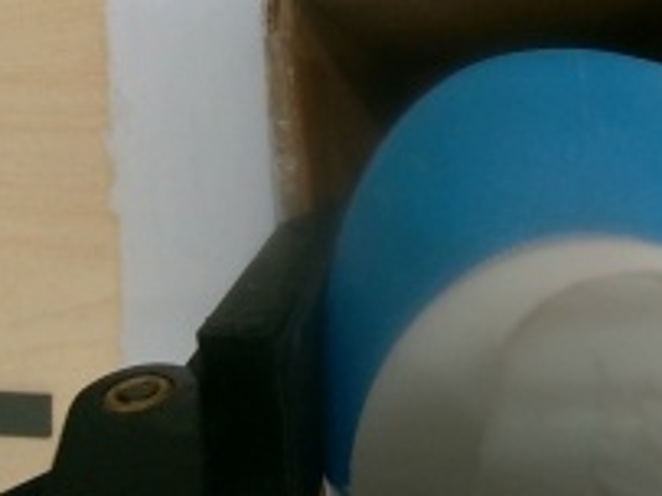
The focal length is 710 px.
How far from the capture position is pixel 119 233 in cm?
34.5

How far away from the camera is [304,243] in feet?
0.312

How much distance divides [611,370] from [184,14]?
299mm

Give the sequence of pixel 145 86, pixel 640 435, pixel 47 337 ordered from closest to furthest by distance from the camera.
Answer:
pixel 640 435, pixel 145 86, pixel 47 337

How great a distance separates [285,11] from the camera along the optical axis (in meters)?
0.134

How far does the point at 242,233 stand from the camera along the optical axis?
0.323m

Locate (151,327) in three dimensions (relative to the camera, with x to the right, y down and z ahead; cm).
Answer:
(-7.8, 3.5, 34.4)

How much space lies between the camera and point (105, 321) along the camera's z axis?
0.358 m

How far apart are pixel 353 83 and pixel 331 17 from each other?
0.086 feet

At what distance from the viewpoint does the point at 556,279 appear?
5.8 centimetres

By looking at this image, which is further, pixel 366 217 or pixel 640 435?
pixel 366 217

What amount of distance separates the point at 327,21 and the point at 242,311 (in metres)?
0.099

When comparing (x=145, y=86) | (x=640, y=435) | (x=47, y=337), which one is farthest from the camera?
(x=47, y=337)

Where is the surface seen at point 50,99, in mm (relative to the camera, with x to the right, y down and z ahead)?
(-125, -69, 351)

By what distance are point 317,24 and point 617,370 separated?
0.117 meters

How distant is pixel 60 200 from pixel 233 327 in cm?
30.5

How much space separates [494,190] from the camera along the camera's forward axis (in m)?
0.070

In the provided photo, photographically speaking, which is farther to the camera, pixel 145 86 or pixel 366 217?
pixel 145 86

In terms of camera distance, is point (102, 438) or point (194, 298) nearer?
point (102, 438)

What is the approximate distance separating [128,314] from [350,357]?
283 millimetres

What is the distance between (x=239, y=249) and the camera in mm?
324

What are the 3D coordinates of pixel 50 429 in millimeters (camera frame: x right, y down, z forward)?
(-129, 85, 374)

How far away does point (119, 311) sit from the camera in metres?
0.355
